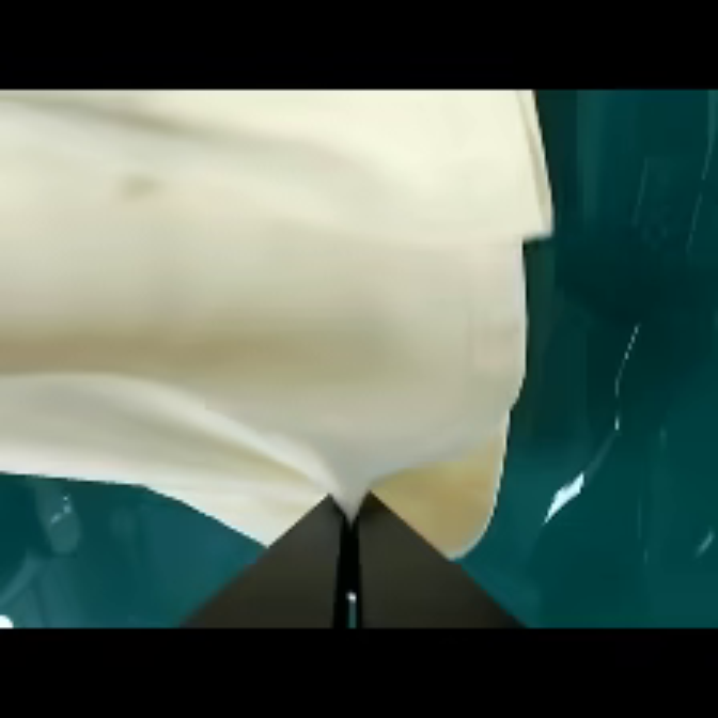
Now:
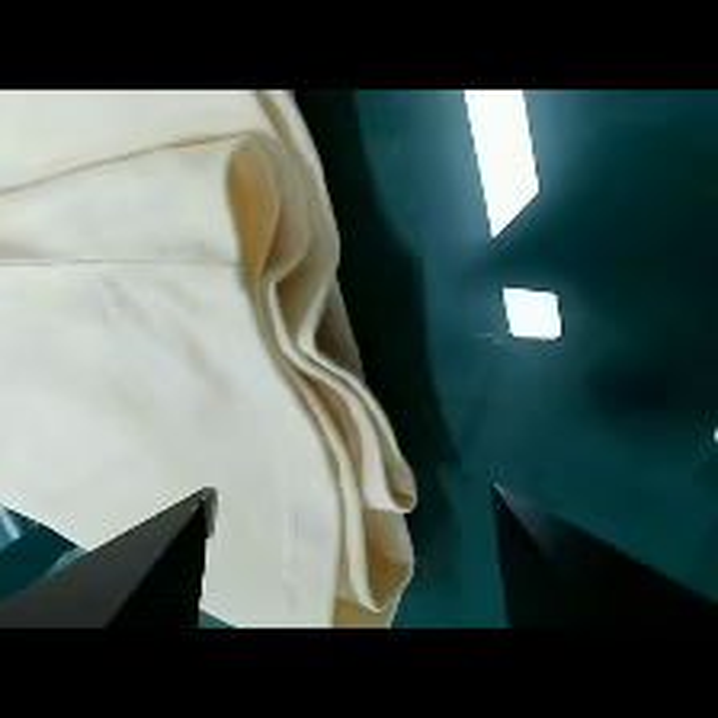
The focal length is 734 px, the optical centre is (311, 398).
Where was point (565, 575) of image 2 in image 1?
on the gripper
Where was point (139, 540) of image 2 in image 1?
on the gripper
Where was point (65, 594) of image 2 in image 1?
on the gripper
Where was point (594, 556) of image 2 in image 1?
on the gripper
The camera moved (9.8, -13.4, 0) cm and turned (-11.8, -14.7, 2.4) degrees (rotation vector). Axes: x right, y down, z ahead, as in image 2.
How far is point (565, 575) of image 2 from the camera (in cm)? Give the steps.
In image 1: it moves with the camera, so can't triangulate
Estimated depth ~ 12.1 cm
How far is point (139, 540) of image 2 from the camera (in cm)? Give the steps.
In image 1: it moves with the camera, so can't triangulate
Estimated depth ~ 13.8 cm
